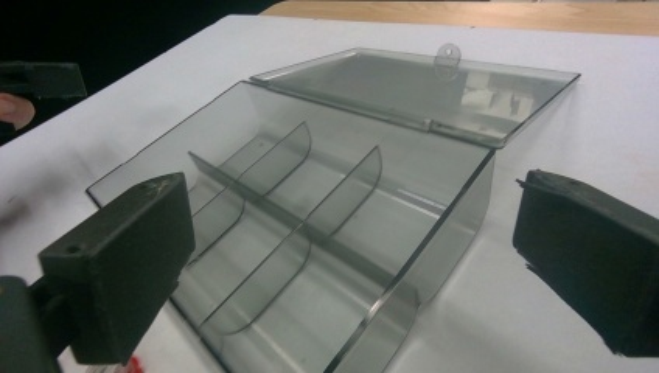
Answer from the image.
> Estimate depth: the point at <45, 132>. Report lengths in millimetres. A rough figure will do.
396 mm
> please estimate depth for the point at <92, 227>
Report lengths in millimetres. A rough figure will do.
63 mm
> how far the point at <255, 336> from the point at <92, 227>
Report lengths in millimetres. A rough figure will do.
109 mm
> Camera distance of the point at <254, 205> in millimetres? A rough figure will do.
203 mm
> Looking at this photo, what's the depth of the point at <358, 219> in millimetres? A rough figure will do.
182 mm
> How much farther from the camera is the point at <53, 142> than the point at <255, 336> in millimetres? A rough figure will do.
219 mm
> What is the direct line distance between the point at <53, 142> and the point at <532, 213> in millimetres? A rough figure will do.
462 mm
